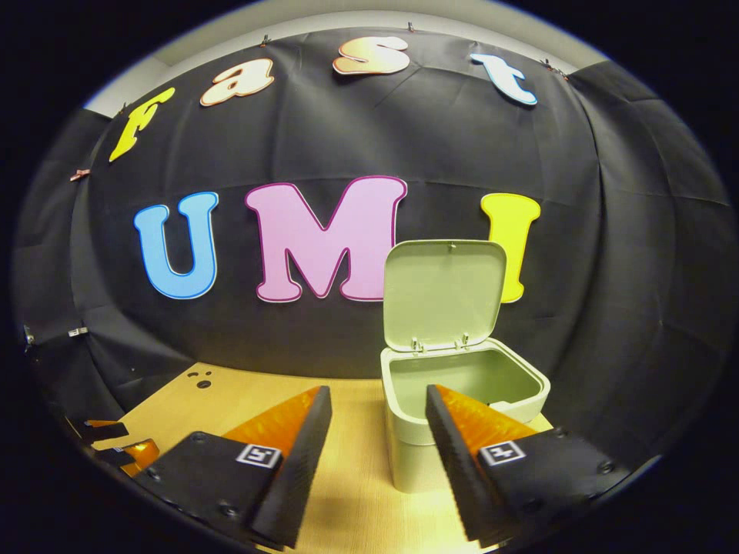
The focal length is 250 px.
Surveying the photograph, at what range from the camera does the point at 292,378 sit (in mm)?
738

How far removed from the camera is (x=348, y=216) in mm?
505

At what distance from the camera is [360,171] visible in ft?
1.566

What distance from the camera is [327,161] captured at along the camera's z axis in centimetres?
46.9

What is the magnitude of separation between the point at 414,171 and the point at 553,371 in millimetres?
865

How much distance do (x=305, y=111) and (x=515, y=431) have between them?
0.648 m

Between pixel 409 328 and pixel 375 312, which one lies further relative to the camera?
pixel 375 312

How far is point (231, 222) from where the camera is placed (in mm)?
502

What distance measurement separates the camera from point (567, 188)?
0.460 m

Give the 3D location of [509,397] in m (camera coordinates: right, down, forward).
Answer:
(0.227, 0.220, 0.308)

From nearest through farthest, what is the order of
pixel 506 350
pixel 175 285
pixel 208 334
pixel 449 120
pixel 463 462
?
pixel 463 462 → pixel 506 350 → pixel 449 120 → pixel 175 285 → pixel 208 334

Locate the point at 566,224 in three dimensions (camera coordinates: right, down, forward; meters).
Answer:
(0.525, -0.166, 0.491)

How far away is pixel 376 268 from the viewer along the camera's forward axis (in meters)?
0.544

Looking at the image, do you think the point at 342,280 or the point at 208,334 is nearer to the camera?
the point at 342,280

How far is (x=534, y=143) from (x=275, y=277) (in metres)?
0.753

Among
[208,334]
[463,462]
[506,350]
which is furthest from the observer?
[208,334]

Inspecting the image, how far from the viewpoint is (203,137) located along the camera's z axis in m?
0.414

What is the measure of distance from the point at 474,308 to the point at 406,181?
320 mm

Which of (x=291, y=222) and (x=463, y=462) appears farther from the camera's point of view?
(x=291, y=222)

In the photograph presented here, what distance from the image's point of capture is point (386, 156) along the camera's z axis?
467 millimetres

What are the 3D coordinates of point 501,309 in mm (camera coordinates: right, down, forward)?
(345, 95, 577)

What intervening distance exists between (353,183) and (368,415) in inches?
24.93

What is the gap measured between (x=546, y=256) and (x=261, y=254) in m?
0.709
